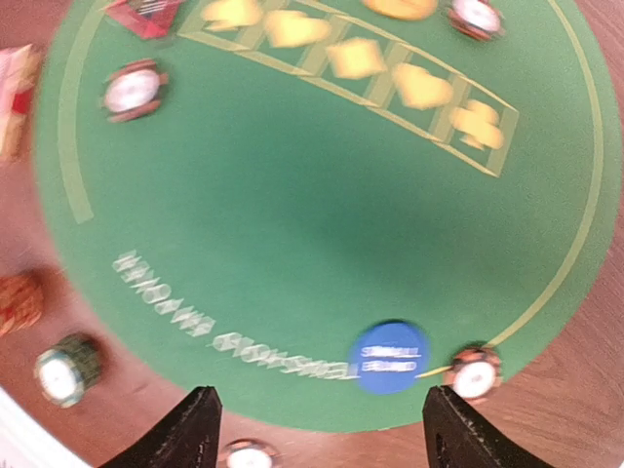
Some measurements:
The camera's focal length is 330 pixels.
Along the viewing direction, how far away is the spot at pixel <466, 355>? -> Approximately 7.4 inches.
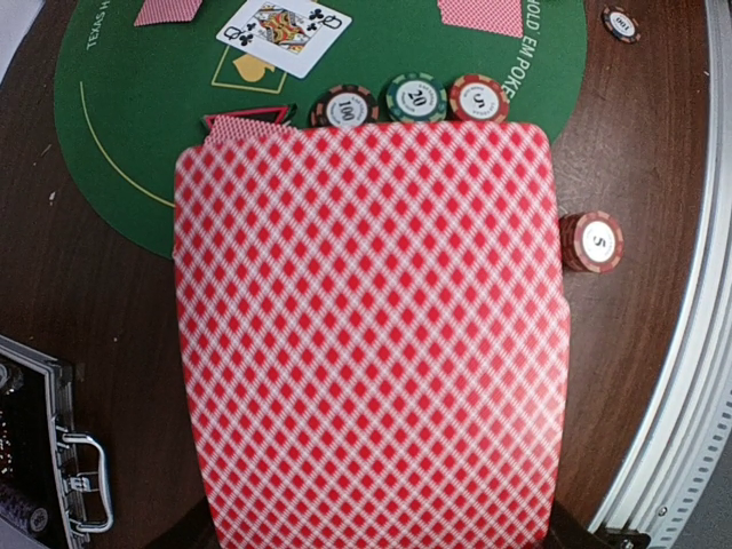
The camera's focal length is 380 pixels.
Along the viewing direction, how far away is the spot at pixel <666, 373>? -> Approximately 9.6 inches.
